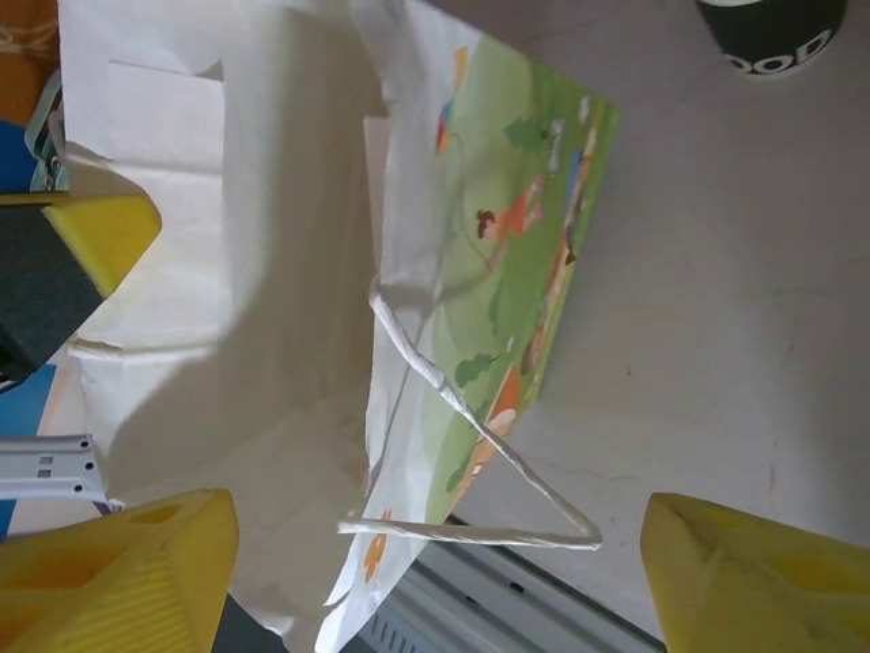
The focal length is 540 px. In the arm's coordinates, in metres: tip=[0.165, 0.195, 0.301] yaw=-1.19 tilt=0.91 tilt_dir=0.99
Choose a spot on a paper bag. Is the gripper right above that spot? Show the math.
Paper bag: at (231, 367)
Going straight down, the gripper lands at: (724, 477)
Offset right in the image ≈ -0.160 m
Offset up in the image ≈ 0.049 m
Image right, in the arm's axes = (cos(yaw), sin(yaw)) = (cos(-1.19), sin(-1.19)) = (0.372, -0.928)
Image up, in the arm's axes = (-sin(yaw), cos(yaw)) = (0.928, 0.372)
Move = offset right × image right + offset up × image up = -0.160 × (0.372, -0.928) + 0.049 × (0.928, 0.372) = (-0.014, 0.167) m
Goal = tip + move = (0.165, 0.195) + (-0.014, 0.167) = (0.151, 0.362) m
Length of the move = √((-0.014)² + 0.167²) = 0.168 m
Lined up (within 0.02 m)? 0.168 ≥ 0.02, so no
